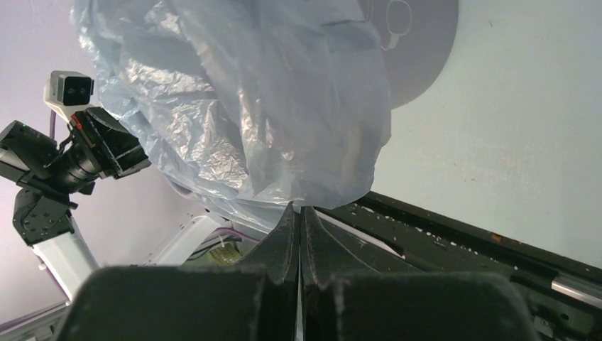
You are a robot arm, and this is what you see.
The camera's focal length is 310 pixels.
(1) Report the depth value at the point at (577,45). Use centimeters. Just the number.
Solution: 23
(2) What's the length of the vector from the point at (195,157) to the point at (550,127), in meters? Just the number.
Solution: 0.29
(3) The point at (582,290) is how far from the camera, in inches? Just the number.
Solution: 11
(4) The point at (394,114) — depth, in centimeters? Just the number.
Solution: 39
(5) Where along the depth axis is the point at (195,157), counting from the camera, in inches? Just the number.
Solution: 6
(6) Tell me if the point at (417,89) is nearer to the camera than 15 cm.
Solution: No.
